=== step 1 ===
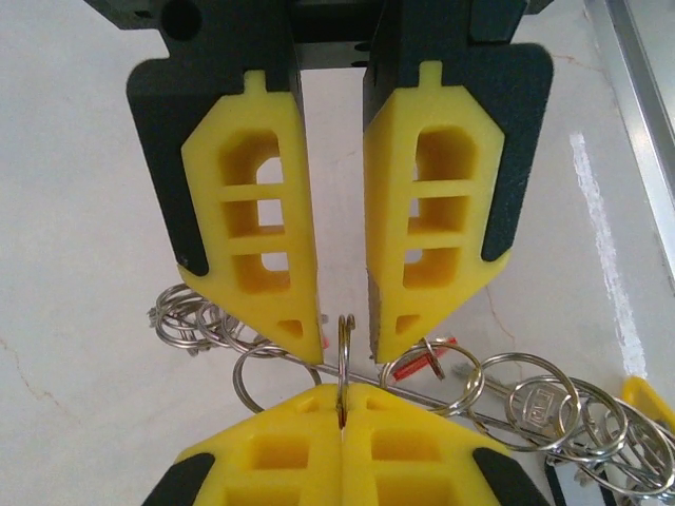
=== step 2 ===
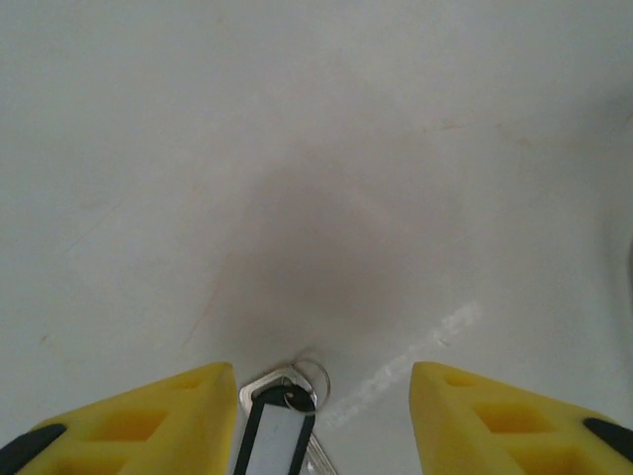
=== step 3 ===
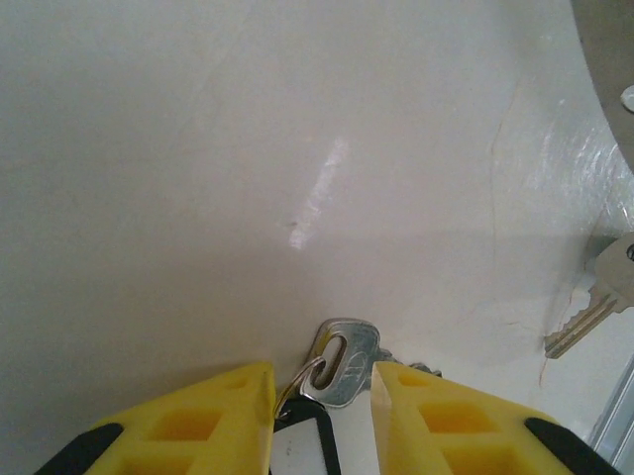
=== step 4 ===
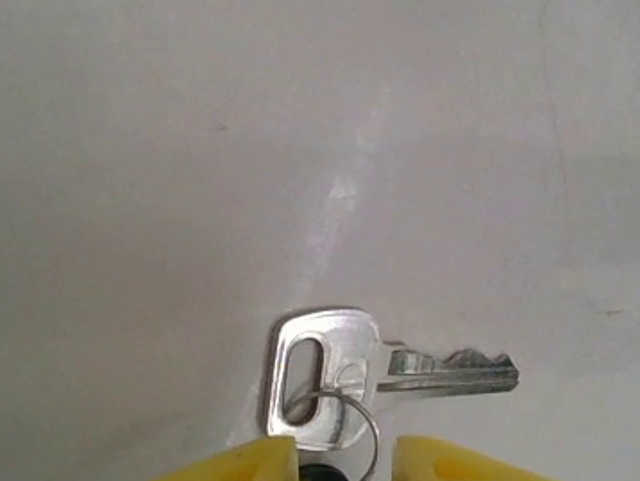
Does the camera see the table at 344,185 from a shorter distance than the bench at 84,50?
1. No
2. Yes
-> 1
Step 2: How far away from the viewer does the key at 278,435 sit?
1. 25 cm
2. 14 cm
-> 2
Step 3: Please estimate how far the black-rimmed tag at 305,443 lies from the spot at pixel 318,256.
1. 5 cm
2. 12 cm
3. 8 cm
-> 1
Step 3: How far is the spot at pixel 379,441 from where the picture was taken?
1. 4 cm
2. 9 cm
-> 2
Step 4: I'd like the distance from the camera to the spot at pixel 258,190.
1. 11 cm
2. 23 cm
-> 1
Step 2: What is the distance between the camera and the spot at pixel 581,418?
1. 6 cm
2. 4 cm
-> 1
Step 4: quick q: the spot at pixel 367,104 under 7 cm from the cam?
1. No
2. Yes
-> 1
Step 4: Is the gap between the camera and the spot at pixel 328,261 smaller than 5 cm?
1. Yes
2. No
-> 2
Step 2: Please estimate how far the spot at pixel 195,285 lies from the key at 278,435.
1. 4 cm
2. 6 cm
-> 2
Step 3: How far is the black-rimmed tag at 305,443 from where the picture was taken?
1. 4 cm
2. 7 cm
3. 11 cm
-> 3
